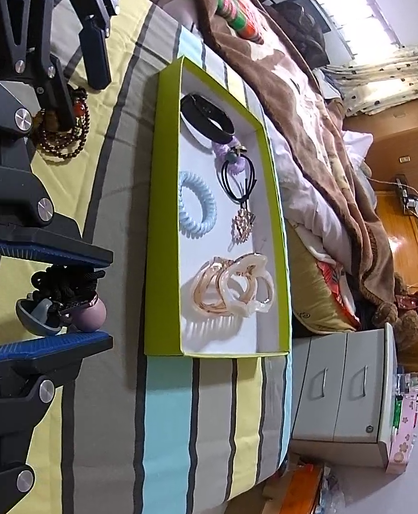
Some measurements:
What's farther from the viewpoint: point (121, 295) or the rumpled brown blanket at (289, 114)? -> The rumpled brown blanket at (289, 114)
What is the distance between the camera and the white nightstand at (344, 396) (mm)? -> About 783 mm
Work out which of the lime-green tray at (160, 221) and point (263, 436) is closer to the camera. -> The lime-green tray at (160, 221)
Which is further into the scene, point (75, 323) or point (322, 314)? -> Point (322, 314)
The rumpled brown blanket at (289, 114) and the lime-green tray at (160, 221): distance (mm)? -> About 731 mm
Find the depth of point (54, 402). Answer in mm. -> About 125 mm
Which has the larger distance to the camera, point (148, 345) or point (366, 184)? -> Point (366, 184)
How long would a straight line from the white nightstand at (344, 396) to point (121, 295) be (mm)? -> About 865 mm
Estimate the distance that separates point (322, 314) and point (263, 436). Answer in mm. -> About 777 mm
